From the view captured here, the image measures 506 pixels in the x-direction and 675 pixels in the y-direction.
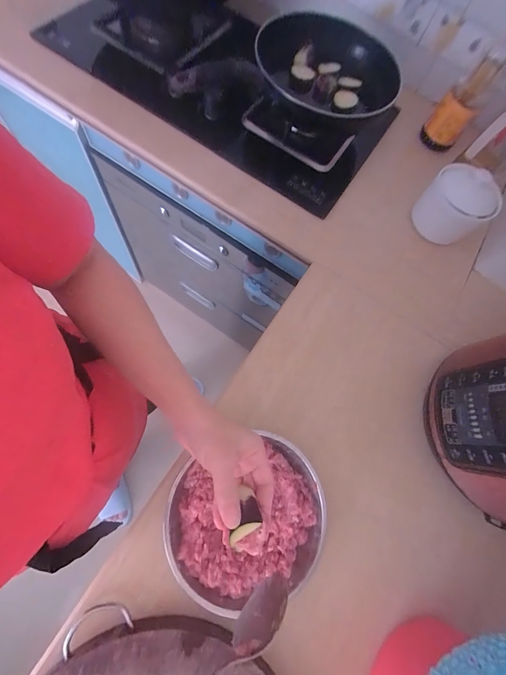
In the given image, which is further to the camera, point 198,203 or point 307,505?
point 198,203

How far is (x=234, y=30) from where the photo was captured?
0.749m

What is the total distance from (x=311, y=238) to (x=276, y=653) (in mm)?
594

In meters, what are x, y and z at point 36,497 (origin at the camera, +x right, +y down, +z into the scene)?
(-0.166, 0.122, 0.231)

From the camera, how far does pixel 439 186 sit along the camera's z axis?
0.524m

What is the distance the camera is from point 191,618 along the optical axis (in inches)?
14.46

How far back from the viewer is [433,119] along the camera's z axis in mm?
598

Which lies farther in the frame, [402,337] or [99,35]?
[99,35]

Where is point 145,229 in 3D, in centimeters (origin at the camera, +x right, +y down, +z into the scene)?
(-31.9, -32.0, 87.3)

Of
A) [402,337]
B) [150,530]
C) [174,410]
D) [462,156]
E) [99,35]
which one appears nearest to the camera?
[174,410]

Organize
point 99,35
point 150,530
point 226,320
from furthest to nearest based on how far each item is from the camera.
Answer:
1. point 226,320
2. point 99,35
3. point 150,530

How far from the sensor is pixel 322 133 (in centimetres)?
57.8

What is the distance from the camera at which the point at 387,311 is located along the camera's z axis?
518mm

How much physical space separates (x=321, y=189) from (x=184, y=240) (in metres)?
0.389

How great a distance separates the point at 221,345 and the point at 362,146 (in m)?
0.823

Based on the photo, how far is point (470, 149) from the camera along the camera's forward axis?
542 millimetres

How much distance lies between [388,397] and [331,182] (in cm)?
42.3

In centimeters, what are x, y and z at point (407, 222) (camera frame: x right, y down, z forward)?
(29.6, -22.2, 56.6)

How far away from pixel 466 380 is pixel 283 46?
2.312 ft

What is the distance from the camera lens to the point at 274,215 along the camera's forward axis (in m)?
0.563

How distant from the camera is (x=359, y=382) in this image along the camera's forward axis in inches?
18.63

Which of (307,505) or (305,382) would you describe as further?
(305,382)

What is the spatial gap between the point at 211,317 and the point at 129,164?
1.913ft
